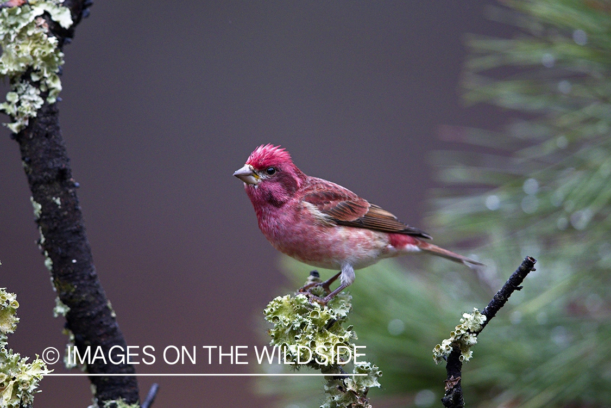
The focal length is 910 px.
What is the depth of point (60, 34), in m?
0.505
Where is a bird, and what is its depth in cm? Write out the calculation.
Pixel: (327, 221)
Edge pixels: (233, 175), (483, 265)
Size in pixels = sqrt((483 - 233)^2 + (265 - 175)^2) = 266 px
Actual size: about 15.3 cm
Depth = focal length * actual size / size in pixels = 910 * 15.3 / 266 = 52.3 cm
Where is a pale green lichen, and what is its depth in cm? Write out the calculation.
Pixel: (461, 338)
Edge pixels: (436, 363), (483, 314)
Size in pixels = sqrt((483 - 436)^2 + (363 - 314)^2) = 68 px
Actual size: about 3.0 cm
Depth = focal length * actual size / size in pixels = 910 * 3.0 / 68 = 40.1 cm
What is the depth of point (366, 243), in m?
0.552
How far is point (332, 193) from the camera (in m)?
0.545
